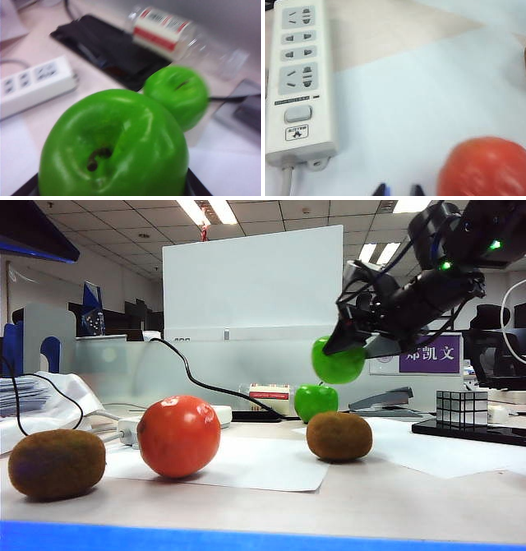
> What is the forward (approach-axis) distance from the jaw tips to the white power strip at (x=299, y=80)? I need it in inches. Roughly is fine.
8 inches.
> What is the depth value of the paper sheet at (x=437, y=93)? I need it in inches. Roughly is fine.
15 inches.
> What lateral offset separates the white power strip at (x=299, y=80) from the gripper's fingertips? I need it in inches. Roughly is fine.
Left: 5 inches.
